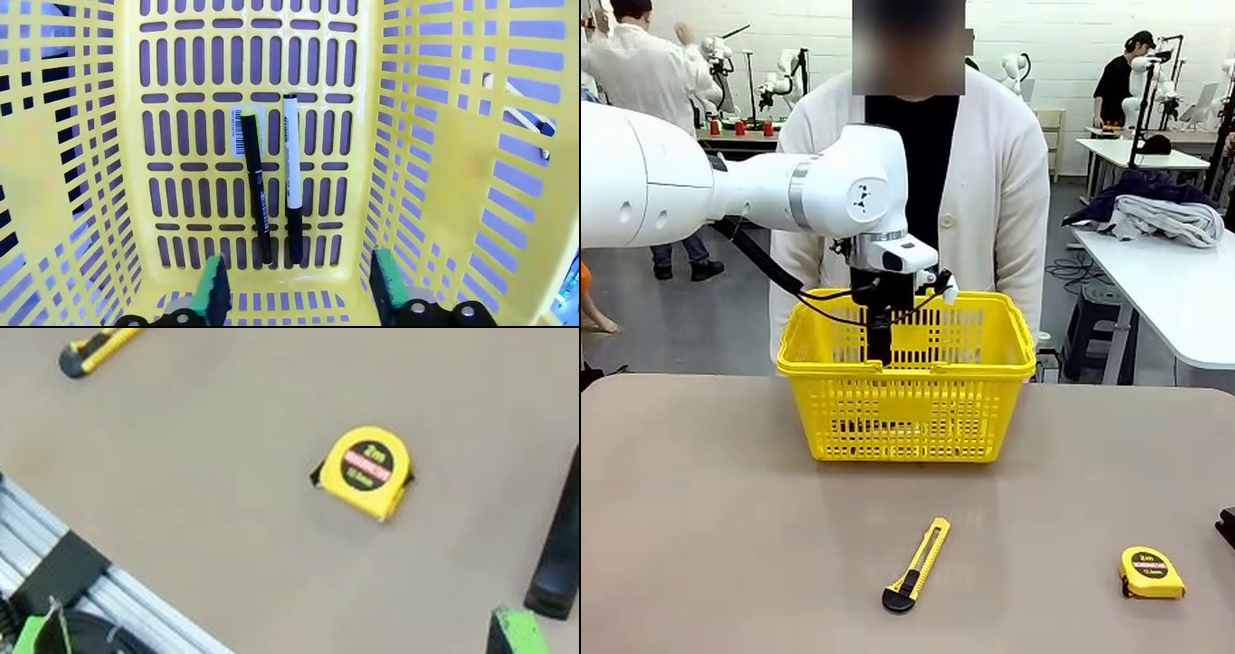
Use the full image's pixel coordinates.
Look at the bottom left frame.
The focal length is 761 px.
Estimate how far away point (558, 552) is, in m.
0.449
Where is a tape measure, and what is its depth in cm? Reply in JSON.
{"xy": [368, 469], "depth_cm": 53.4}
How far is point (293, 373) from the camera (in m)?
0.609
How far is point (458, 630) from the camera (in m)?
0.494
